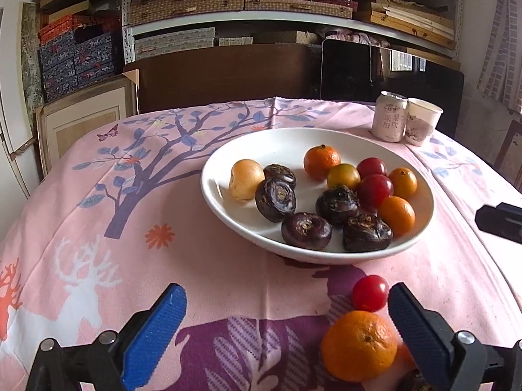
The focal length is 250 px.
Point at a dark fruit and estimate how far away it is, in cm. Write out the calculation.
Location: (308, 231)
Opposite edges: (281, 225), (331, 235)
Apparent span = √((331 − 281)² + (235 − 225)²) = 51 px
Real span ≈ 4.1 cm
Depth = focal length × real span / apparent span = 250 × 4.1 / 51 = 20.1 cm
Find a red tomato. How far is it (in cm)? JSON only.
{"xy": [369, 296], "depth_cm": 16.2}
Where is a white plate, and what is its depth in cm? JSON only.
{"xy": [286, 147], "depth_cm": 34.4}
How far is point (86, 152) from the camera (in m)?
0.363
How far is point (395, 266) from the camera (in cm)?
21.0
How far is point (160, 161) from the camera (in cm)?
33.2
